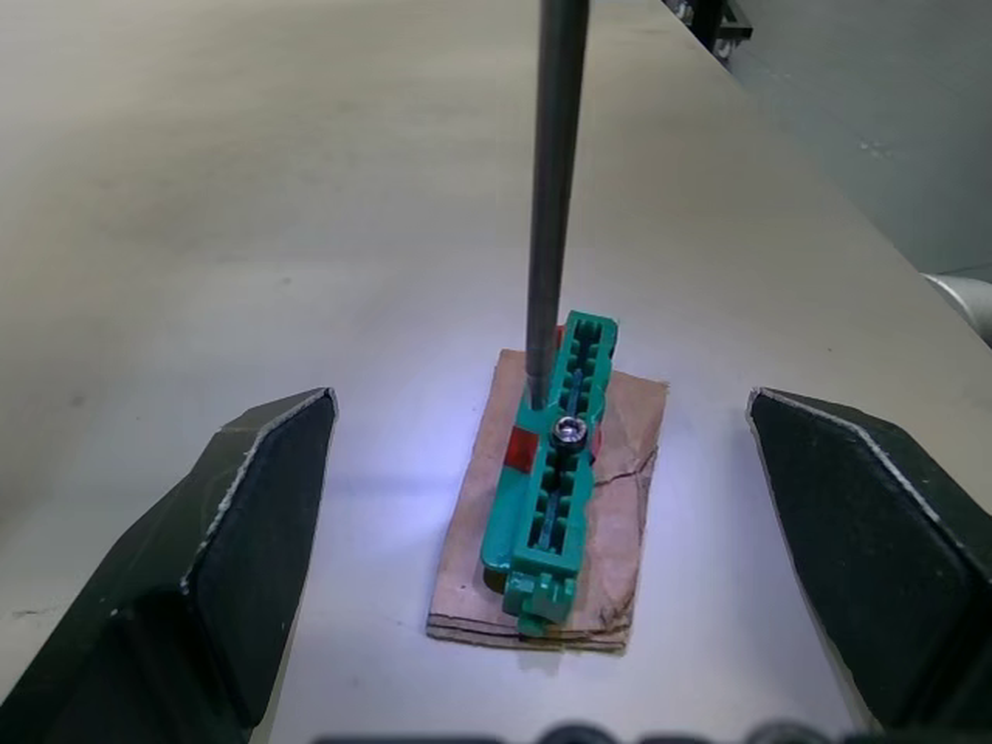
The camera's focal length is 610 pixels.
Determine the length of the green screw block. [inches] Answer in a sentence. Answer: Taking its longest dimension, the green screw block measures about 1.9 in.
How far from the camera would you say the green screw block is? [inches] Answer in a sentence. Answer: As far as I can tell, the green screw block is 3.1 in from the camera.
